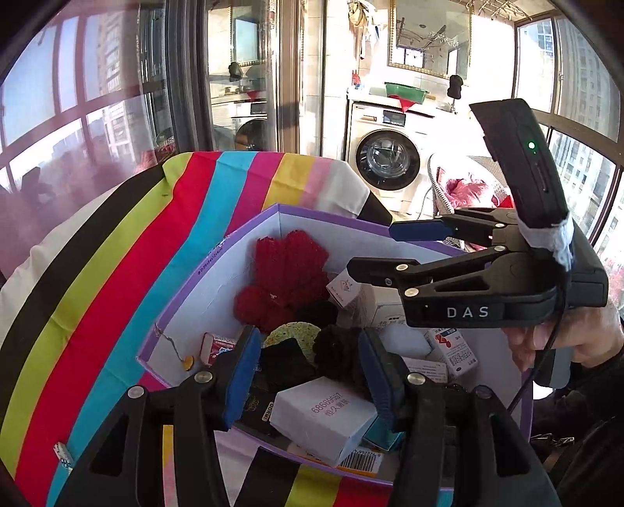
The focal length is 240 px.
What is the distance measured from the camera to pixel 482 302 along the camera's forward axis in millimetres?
83

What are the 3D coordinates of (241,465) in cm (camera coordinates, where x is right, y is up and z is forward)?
(-6.4, -19.2, 16.9)

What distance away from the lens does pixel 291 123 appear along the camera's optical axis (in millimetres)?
930

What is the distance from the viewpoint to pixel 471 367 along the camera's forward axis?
20.2 cm

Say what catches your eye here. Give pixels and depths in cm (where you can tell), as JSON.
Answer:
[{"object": "purple-rimmed box", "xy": [218, 257], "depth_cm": 22.9}, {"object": "washing machine", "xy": [390, 152], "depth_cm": 154.7}, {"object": "small wrapped packet", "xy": [62, 454]}]

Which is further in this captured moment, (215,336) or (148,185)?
(148,185)

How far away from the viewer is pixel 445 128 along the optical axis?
1296 mm

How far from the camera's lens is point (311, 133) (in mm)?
1390

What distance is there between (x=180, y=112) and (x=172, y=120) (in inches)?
1.05

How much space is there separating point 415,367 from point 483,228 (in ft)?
0.46

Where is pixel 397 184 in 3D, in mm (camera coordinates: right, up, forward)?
(662, 615, 1610)

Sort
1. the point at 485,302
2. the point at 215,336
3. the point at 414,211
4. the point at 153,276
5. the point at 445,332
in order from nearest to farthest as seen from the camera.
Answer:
the point at 485,302
the point at 215,336
the point at 445,332
the point at 153,276
the point at 414,211

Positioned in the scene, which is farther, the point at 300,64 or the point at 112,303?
the point at 300,64

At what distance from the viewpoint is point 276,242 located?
0.913ft

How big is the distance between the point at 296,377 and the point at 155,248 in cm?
28.9

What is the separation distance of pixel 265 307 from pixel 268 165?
18.9 centimetres

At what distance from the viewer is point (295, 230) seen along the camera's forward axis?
309mm

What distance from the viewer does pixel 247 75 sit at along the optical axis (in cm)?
153.0
